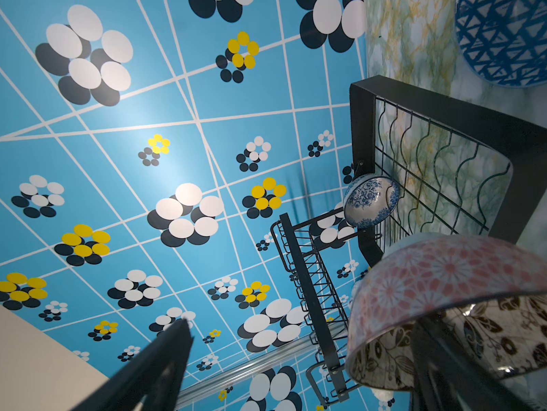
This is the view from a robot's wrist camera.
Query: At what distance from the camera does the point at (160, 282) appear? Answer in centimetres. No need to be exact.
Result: 66
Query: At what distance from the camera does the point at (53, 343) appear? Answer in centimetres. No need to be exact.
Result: 69
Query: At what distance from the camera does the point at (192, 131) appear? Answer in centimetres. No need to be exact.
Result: 47
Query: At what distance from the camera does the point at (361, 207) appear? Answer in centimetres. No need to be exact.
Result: 46
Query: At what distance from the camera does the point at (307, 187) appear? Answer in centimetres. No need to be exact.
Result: 59
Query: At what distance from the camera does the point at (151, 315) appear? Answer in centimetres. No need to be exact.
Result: 72
